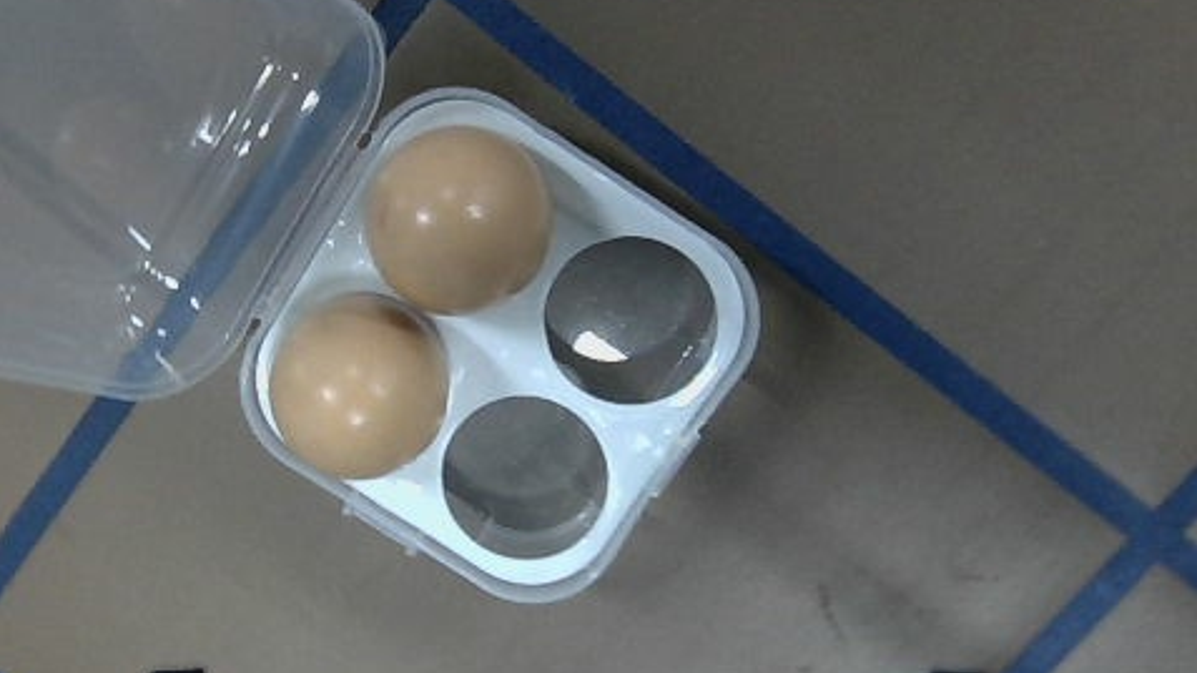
What does the egg tray measure across, in cm? Answer in JSON. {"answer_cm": 9.8}
how far apart the egg tray at pixel (x=505, y=375) and the brown egg at pixel (x=462, y=209)
Use cm. Answer in JSON. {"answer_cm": 5.1}
Depth to the brown egg at pixel (x=462, y=209), please. Use cm. Answer in JSON. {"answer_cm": 24.2}
